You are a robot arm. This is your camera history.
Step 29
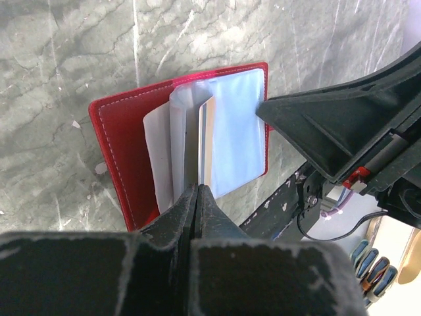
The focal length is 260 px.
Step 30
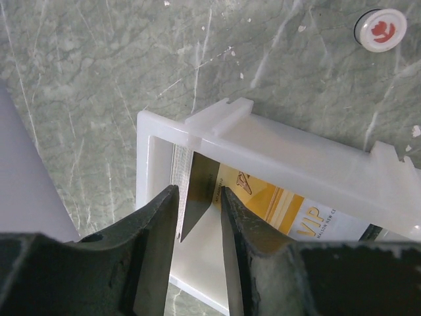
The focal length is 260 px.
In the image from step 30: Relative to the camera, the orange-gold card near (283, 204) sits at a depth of 18 cm.
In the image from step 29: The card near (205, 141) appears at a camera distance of 14 cm.
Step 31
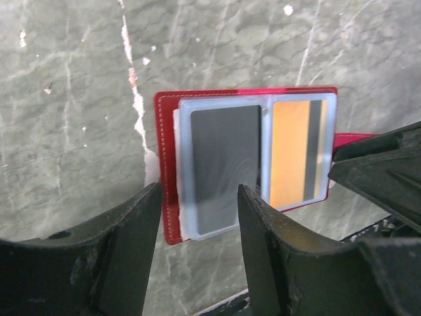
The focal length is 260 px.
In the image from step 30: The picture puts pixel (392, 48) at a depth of 14 cm.
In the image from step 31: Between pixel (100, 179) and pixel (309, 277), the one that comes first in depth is pixel (309, 277).
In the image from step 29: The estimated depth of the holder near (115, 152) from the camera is 15 cm.
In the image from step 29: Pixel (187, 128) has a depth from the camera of 13 cm.
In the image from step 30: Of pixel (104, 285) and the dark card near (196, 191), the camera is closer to pixel (104, 285).
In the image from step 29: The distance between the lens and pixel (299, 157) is 30 cm.
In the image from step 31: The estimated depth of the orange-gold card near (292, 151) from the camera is 20 cm.
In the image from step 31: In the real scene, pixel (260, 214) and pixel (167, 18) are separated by 12 cm, point to point.
